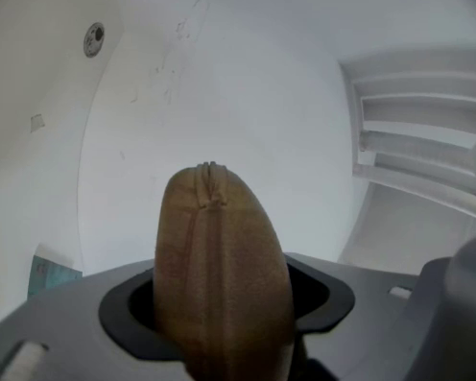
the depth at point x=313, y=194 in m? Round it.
0.69 m

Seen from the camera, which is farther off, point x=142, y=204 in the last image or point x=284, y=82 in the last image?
point x=284, y=82 in the last image

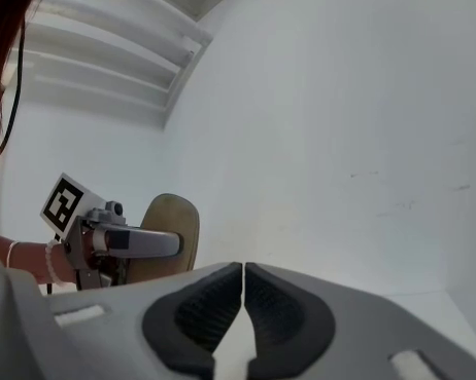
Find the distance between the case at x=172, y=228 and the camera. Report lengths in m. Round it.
0.19 m

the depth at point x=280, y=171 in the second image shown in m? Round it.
0.46 m

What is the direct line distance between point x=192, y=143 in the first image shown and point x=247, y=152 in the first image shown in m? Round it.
0.17 m

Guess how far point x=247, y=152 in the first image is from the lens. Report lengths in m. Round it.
0.44 m

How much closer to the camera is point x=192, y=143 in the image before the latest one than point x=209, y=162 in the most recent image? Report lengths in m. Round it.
0.34 m

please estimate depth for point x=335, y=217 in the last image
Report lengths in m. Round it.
0.35 m

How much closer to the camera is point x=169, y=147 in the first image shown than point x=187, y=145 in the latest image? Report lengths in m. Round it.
0.50 m

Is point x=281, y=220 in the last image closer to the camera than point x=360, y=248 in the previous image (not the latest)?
yes

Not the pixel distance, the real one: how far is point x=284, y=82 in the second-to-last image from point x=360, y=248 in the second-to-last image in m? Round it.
2.16 m

